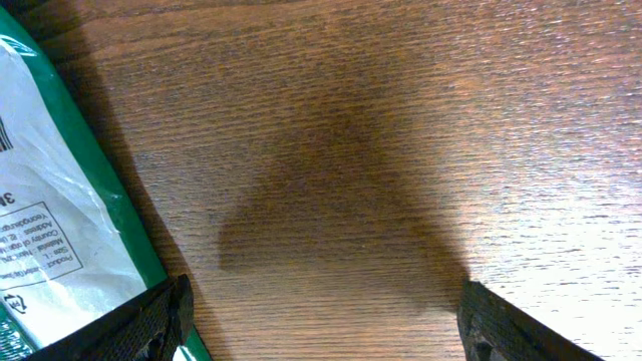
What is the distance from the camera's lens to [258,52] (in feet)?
0.27

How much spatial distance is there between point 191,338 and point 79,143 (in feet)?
0.23

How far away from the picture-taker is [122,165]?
0.10 metres

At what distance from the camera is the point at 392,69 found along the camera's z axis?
0.08 meters

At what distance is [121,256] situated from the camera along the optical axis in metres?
0.10

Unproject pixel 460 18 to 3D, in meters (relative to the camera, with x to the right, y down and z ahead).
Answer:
(0.033, -0.037, 0.074)

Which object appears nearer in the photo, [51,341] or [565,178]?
[565,178]

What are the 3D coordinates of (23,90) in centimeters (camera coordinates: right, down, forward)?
(-7.7, -2.3, 8.4)

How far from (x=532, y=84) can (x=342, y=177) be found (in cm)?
5.1

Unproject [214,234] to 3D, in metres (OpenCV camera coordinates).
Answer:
(-0.032, 0.017, 0.101)

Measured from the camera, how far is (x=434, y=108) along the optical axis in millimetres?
81

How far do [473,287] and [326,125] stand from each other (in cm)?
6.0

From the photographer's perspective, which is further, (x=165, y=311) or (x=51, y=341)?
(x=51, y=341)

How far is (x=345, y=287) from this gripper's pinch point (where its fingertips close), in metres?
0.01

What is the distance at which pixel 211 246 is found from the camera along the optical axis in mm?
102

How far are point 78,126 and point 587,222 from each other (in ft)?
0.46

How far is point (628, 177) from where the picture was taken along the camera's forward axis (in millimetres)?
80

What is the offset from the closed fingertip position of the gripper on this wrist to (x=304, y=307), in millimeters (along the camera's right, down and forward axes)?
(-4, 6, 10)

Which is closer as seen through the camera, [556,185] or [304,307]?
[556,185]

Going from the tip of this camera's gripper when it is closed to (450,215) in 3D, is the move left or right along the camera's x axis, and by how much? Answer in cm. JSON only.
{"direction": "right", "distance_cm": 3.6}

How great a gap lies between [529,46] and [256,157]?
0.07 metres

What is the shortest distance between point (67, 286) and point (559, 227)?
14.3cm

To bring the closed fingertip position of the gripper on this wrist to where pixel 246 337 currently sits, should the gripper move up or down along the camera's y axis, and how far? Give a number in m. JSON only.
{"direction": "down", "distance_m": 0.020}

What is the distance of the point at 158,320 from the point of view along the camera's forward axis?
8.2cm

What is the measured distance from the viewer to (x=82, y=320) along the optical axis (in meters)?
0.10
